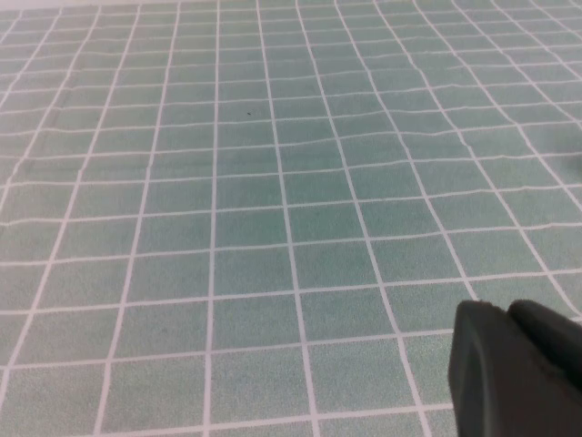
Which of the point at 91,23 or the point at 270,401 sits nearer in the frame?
the point at 270,401

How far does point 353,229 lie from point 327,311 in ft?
0.214

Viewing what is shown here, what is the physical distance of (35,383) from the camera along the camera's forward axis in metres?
0.244

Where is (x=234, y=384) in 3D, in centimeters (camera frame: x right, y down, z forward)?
(-2.3, 6.7, 24.1)

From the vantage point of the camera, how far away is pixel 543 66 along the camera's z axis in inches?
18.77

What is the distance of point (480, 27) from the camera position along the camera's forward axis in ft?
1.780

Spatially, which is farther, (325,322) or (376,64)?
(376,64)

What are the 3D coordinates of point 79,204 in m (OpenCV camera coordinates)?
(-0.129, -0.016, 0.343)

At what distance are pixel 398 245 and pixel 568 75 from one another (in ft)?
0.884

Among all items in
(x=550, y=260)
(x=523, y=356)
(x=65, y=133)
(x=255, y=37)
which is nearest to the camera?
(x=523, y=356)

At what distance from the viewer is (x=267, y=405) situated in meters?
0.233

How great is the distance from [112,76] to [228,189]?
0.203 meters

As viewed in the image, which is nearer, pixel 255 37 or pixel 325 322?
pixel 325 322

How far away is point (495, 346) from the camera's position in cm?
9.2

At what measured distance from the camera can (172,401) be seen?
235 millimetres

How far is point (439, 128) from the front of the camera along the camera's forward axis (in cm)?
40.3

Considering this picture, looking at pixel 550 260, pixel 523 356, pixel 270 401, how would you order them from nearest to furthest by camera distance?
pixel 523 356, pixel 270 401, pixel 550 260

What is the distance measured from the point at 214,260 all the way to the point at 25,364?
0.103 metres

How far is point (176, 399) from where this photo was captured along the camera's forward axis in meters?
0.236

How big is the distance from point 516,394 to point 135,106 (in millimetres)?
410

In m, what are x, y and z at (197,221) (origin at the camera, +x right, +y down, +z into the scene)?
(-0.053, -0.005, 0.327)

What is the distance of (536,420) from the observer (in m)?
0.072

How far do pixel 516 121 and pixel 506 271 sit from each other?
0.165 meters
